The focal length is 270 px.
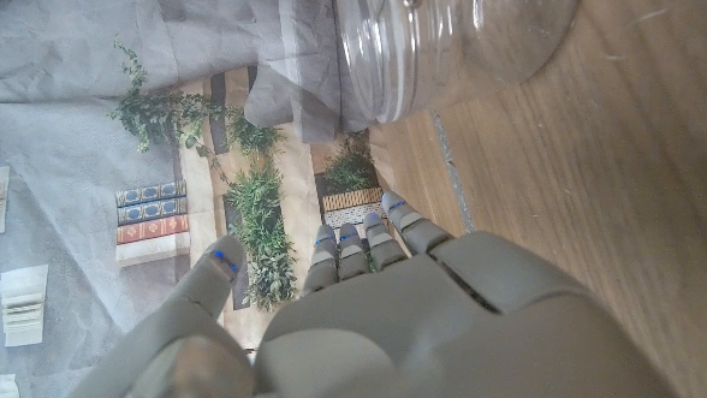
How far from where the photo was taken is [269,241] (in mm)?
511

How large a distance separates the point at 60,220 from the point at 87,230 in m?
0.06

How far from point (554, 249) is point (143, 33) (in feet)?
2.65

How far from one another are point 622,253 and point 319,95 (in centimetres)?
54.9

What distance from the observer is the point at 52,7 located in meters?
0.58

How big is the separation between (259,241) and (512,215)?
0.44 meters

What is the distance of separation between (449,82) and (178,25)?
69.8 centimetres

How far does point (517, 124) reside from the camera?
0.17 metres

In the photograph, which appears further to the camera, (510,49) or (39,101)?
(39,101)

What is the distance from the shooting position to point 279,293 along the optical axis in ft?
1.62

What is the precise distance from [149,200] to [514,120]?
60.9 centimetres

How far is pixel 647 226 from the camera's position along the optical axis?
110mm

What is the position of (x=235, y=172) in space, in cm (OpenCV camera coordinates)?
(-23.4, -4.7, 52.4)

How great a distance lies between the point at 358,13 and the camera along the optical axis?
12.6 cm

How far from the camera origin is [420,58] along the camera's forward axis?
11.2 centimetres

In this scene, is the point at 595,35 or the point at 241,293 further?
the point at 241,293

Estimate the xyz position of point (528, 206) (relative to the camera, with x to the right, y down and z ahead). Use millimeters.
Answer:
(111, 4, 175)

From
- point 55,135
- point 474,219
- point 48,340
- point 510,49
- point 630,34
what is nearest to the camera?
point 630,34

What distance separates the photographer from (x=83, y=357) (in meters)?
0.46

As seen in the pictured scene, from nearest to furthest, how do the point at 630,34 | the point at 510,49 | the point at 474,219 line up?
the point at 630,34 < the point at 510,49 < the point at 474,219

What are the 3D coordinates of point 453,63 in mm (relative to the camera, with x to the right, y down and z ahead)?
(44, -55, 121)

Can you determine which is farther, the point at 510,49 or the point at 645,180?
the point at 510,49

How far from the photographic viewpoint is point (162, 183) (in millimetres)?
522
